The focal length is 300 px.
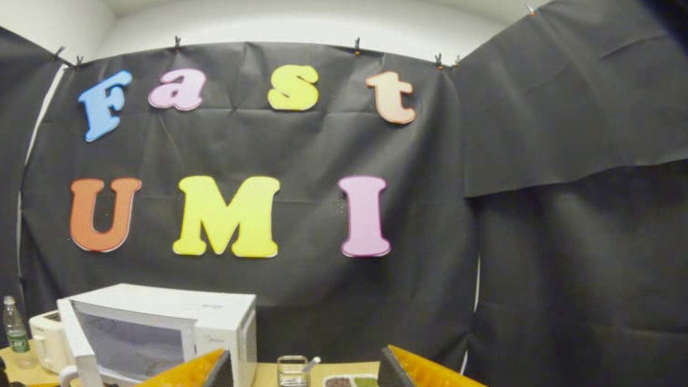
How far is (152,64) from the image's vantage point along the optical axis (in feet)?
3.391

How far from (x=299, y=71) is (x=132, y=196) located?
874 mm

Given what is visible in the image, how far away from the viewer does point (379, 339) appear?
91.2 cm

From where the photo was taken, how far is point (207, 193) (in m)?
0.951

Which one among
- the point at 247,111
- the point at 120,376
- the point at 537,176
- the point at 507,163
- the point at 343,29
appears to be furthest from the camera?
the point at 343,29

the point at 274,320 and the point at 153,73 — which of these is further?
the point at 153,73

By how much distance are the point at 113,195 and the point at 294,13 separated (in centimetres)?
159.3

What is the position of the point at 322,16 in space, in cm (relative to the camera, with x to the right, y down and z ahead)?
(-7.0, -129.9, 157.9)

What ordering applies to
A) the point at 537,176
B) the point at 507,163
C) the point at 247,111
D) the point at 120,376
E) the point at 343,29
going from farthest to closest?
the point at 343,29
the point at 247,111
the point at 507,163
the point at 537,176
the point at 120,376

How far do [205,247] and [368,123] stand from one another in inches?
31.03

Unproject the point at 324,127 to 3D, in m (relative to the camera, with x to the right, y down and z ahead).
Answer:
(-0.066, -0.284, 1.104)

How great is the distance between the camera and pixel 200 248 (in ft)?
2.925

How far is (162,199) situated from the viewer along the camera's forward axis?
0.903m

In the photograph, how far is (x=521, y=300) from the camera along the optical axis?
2.454 ft

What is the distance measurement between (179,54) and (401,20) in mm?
1434

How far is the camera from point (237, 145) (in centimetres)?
102.3

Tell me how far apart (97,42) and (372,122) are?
6.040 ft

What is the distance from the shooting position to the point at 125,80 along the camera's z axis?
974 mm

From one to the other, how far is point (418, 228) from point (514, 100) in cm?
65.8

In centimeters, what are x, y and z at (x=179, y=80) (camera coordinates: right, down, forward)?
(-66.3, -57.9, 104.5)

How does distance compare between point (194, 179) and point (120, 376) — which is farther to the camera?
point (194, 179)

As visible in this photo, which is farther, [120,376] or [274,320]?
[274,320]

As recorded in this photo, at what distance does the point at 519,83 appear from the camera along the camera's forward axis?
2.859 ft
